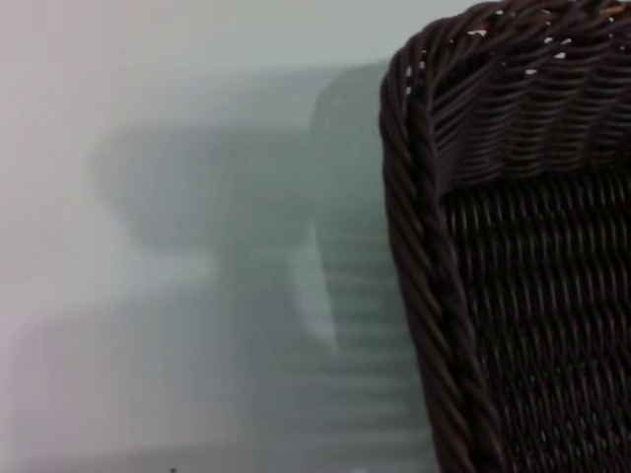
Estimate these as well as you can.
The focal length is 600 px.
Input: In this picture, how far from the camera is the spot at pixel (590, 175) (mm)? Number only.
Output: 282
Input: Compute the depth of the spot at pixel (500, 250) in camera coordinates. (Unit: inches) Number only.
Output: 10.4
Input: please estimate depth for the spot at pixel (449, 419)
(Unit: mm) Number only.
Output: 163
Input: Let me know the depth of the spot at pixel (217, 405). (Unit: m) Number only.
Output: 0.238
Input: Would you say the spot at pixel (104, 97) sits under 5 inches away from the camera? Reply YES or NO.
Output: NO
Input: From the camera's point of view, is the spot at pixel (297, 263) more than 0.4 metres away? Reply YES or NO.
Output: NO
